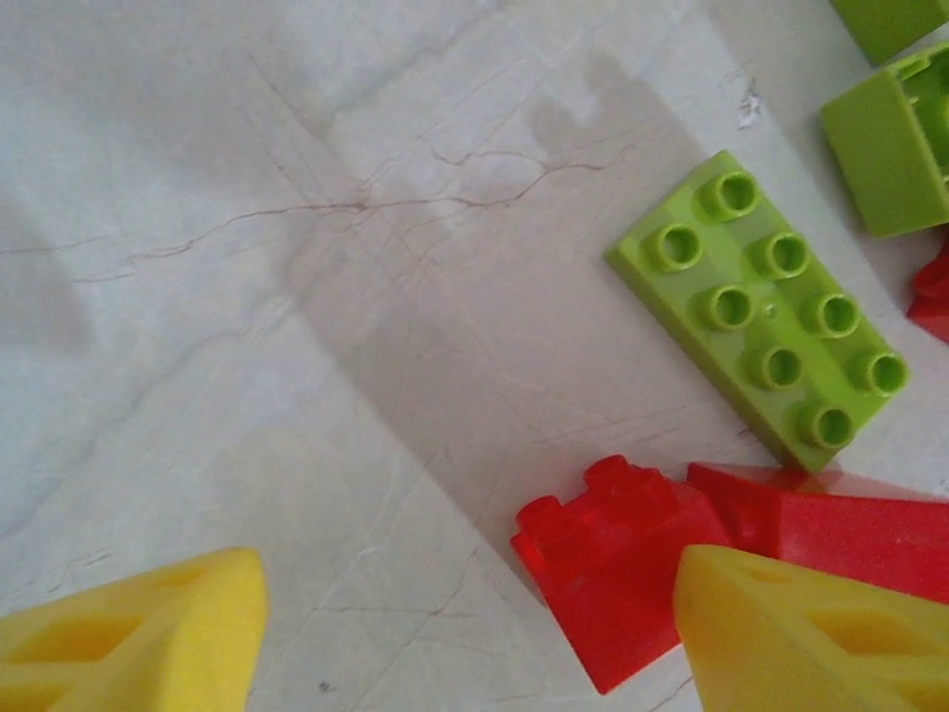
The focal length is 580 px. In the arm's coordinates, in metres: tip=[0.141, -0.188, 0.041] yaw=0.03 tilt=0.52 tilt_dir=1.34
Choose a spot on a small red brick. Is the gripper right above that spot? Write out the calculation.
Small red brick: pixel (616, 571)
Spot straight below the gripper: (450, 534)
Error right in the picture ~ 0.023 m
Error up in the picture ~ -0.001 m
Picture right, in the arm's axes = (cos(yaw), sin(yaw)) = (cos(0.03), sin(0.03)) = (1.000, 0.030)
Picture up, in the arm's axes = (-sin(yaw), cos(yaw)) = (-0.030, 1.000)
Move = error right * picture right + error up * picture up = 0.023 * (1.000, 0.030) + (-0.001) * (-0.030, 1.000) = (0.023, 0.000) m
New position = tip + move = (0.141, -0.188) + (0.023, 0.000) = (0.164, -0.188) m
Distance to move = sqrt(0.023**2 + 0.000**2) = 0.023 m
Lined up (within 0.02 m)? 0.023 >= 0.02, so no
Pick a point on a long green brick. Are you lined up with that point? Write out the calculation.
Long green brick: pixel (771, 310)
Spot straight below the gripper: (450, 534)
Error right in the picture ~ 0.064 m
Error up in the picture ~ 0.045 m
Picture right, in the arm's axes = (cos(yaw), sin(yaw)) = (cos(0.03), sin(0.03)) = (1.000, 0.030)
Picture up, in the arm's axes = (-sin(yaw), cos(yaw)) = (-0.030, 1.000)
Move = error right * picture right + error up * picture up = 0.064 * (1.000, 0.030) + 0.045 * (-0.030, 1.000) = (0.063, 0.047) m
New position = tip + move = (0.141, -0.188) + (0.063, 0.047) = (0.204, -0.141) m
Distance to move = sqrt(0.063**2 + 0.047**2) = 0.079 m
Lined up (within 0.02 m)? 0.079 >= 0.02, so no
